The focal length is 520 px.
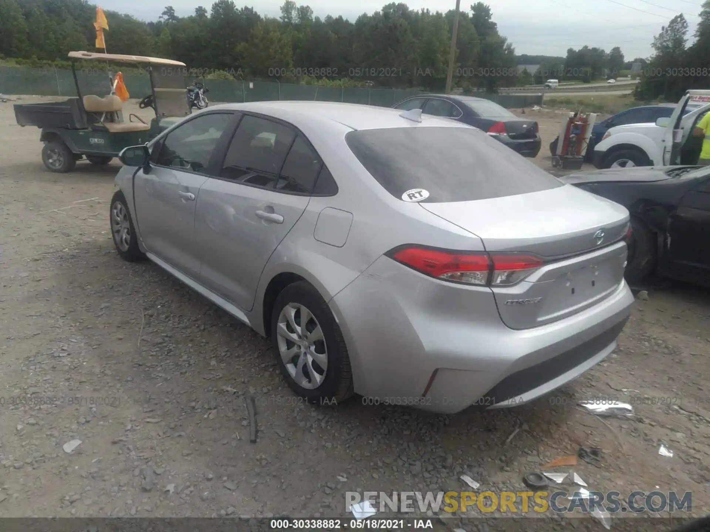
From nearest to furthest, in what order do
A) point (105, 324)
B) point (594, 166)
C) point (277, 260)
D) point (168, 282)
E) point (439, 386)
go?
point (439, 386), point (277, 260), point (105, 324), point (168, 282), point (594, 166)

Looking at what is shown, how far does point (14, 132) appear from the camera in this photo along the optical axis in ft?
49.8

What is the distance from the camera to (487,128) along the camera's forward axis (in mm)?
11023

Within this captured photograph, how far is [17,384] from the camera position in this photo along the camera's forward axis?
3.14 meters

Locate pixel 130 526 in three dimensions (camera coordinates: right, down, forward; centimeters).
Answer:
(-96, 112, 224)

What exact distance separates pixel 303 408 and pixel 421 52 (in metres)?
64.1

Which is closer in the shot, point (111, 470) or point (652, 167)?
point (111, 470)

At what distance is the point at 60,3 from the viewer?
70312mm

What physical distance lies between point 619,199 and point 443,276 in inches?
133

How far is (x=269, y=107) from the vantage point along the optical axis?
11.3 feet

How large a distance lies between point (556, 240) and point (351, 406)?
1.50 meters

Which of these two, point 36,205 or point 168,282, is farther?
point 36,205

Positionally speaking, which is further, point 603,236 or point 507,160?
point 507,160

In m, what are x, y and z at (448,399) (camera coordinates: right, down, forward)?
(0.43, 0.62, 2.40)

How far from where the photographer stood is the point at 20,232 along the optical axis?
19.4ft

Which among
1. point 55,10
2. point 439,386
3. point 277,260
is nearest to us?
point 439,386

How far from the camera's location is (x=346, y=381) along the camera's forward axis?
8.93 ft

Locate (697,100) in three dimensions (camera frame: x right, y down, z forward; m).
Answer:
(6.62, -3.20, 10.07)

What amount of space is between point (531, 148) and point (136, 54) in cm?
5832

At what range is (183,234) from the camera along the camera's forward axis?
3848mm

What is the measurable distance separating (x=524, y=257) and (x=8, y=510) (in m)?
2.52

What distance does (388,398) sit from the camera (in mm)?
2566

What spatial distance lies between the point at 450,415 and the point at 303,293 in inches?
44.5
